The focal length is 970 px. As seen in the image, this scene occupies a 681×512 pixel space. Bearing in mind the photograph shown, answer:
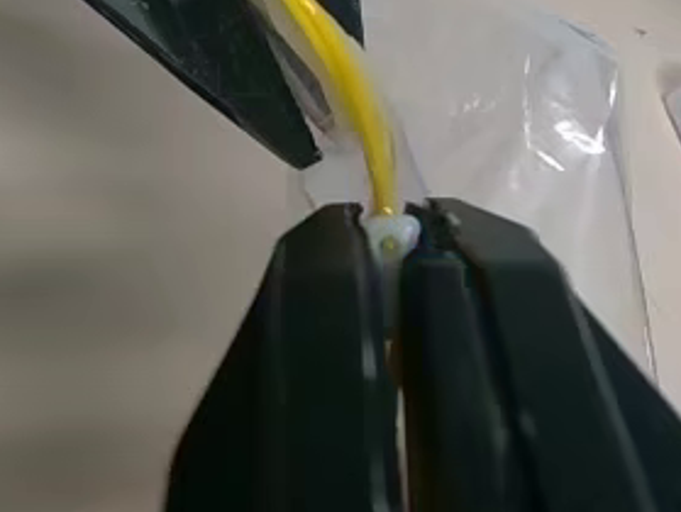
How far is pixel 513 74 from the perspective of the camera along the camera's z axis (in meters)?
0.152

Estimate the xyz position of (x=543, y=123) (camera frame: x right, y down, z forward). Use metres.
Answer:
(0.032, -0.021, 0.154)

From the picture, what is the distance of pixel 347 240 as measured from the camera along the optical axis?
82 millimetres

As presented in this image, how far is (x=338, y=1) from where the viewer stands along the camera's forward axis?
0.122 m

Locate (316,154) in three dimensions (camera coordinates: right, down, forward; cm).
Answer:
(-0.3, -1.4, 13.2)

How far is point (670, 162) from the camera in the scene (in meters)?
0.423

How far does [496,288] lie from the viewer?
0.243 feet

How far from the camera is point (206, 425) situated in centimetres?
6.9

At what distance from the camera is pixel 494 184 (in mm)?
145

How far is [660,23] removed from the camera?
474mm

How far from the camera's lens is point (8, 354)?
176mm

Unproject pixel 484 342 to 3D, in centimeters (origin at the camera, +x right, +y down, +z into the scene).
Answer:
(1.0, 0.6, 7.2)
